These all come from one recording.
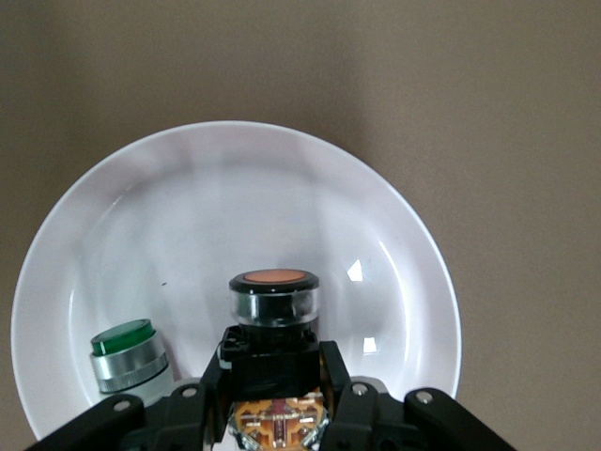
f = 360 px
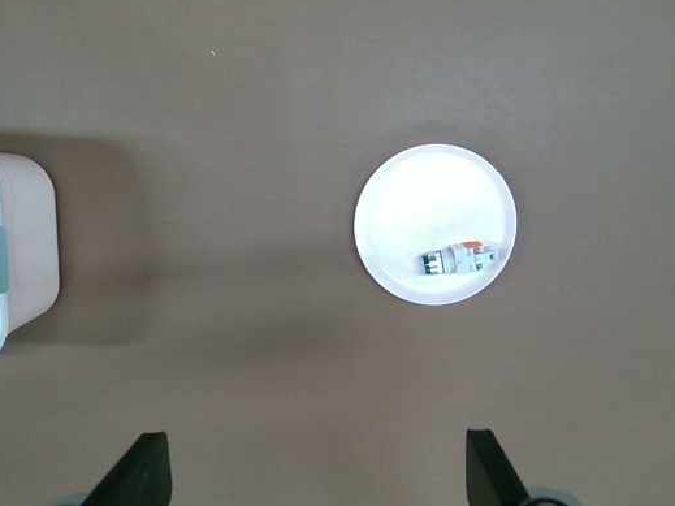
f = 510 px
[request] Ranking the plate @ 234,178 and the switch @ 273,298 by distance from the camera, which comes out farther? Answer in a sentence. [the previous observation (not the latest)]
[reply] It would be the plate.
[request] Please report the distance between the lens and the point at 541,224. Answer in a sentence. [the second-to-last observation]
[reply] It's roughly 6.3 inches from the lens.
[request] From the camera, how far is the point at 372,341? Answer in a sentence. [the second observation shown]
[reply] That's 24.4 inches.
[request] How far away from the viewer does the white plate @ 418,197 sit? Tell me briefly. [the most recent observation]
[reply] Around 22.9 inches.
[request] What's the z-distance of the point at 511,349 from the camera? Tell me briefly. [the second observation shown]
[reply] About 24.0 inches from the camera.
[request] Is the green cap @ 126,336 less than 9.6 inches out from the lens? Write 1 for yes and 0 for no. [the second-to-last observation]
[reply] 1
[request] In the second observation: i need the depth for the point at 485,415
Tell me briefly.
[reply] Approximately 24.6 inches.
